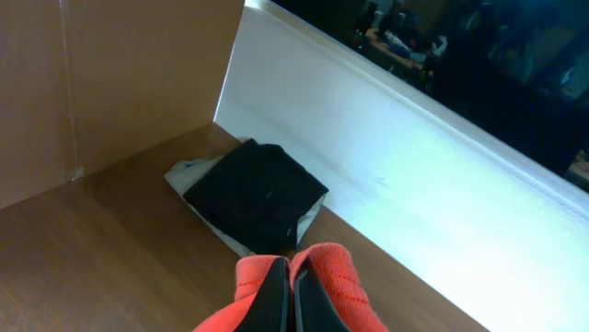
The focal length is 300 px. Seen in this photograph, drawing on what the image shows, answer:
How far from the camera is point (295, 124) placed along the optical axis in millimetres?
808

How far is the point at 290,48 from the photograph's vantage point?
2.386ft

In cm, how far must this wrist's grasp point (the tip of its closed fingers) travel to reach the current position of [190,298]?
53.2

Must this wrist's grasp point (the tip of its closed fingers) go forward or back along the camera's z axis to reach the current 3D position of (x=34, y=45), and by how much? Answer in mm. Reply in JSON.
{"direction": "forward", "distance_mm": 332}

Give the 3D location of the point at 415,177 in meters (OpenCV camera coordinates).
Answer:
(0.280, 0.025, 0.696)

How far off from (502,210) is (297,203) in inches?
17.70

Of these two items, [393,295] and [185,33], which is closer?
[185,33]

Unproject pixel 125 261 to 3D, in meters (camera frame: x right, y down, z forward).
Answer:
(-0.314, 0.175, 0.549)

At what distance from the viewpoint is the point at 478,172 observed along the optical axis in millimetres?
621

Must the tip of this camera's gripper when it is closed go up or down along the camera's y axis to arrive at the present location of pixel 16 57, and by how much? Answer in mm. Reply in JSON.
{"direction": "up", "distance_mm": 188}

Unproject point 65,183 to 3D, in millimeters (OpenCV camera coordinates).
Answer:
(-477, 36, 614)

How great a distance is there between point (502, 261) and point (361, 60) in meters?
0.552

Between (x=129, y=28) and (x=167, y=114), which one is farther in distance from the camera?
(x=167, y=114)

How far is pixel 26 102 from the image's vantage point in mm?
463

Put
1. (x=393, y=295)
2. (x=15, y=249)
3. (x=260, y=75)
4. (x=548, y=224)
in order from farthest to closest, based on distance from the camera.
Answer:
1. (x=260, y=75)
2. (x=393, y=295)
3. (x=548, y=224)
4. (x=15, y=249)

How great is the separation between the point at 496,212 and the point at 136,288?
72.8 cm

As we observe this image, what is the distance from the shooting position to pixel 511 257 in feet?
2.150

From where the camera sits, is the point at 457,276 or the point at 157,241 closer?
the point at 157,241

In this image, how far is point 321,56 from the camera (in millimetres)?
695

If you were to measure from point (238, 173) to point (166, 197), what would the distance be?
174mm

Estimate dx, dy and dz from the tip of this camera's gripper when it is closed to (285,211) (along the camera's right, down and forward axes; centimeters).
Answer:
(-2.2, 7.2, 61.1)

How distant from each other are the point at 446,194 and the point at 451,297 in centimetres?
30.5

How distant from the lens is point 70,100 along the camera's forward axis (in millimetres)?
520

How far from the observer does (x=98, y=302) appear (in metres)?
0.486

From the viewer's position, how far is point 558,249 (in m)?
0.600

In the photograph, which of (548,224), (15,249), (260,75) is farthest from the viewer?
(260,75)

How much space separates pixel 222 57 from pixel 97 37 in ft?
1.130
